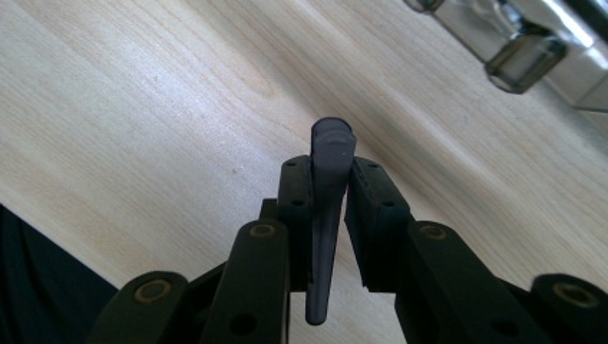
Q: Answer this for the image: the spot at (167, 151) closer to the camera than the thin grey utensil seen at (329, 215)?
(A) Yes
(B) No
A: (B)
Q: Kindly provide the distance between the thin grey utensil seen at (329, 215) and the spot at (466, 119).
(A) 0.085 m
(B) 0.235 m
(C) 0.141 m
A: (A)
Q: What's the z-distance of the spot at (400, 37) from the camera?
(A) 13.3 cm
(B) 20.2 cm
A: (A)
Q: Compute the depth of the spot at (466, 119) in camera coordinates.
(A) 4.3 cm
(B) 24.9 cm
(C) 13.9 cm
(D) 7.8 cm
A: (C)
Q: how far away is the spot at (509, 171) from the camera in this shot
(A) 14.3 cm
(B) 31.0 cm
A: (A)
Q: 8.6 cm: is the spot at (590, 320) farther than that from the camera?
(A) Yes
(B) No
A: (B)
